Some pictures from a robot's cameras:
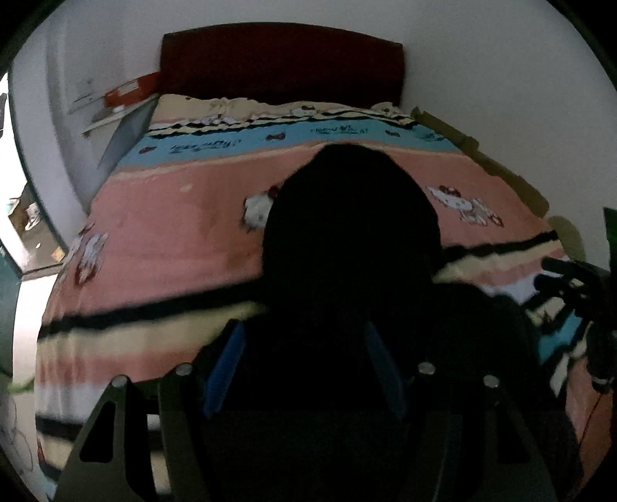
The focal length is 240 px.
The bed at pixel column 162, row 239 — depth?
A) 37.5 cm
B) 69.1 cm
A
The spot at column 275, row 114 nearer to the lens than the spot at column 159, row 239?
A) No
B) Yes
A
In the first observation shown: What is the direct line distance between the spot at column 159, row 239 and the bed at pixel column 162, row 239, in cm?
0.9 cm.
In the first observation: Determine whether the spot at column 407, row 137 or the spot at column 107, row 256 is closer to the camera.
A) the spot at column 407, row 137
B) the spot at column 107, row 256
B
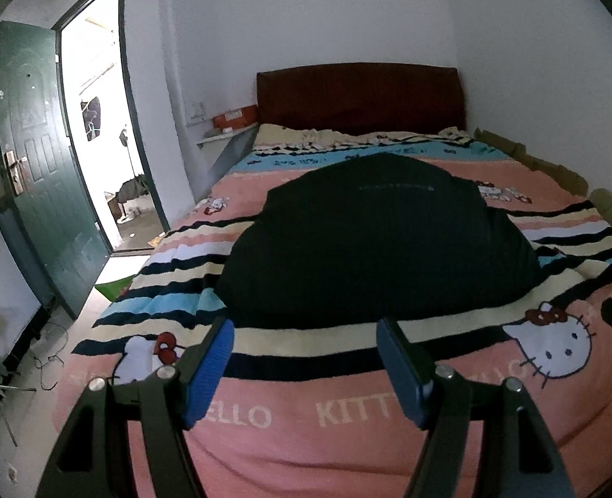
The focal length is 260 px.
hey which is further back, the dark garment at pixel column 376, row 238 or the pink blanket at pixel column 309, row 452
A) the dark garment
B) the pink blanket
A
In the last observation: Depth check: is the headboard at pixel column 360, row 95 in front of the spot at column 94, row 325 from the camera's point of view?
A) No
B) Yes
A
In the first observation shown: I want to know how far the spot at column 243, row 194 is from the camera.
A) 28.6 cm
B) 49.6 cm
B
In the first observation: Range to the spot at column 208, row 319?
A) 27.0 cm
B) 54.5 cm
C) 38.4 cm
A
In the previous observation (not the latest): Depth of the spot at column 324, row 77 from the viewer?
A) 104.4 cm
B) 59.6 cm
A
